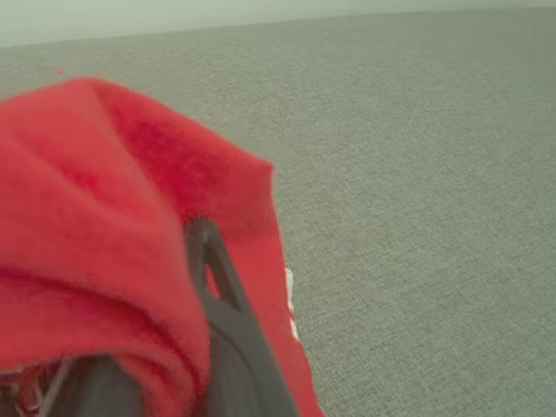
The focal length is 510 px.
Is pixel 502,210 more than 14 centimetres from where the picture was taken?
yes
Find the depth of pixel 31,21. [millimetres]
401 millimetres
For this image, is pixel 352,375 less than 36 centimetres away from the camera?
yes
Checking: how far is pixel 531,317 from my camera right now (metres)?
0.264 metres
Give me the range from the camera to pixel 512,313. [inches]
10.3 inches
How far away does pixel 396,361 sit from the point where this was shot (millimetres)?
223 millimetres
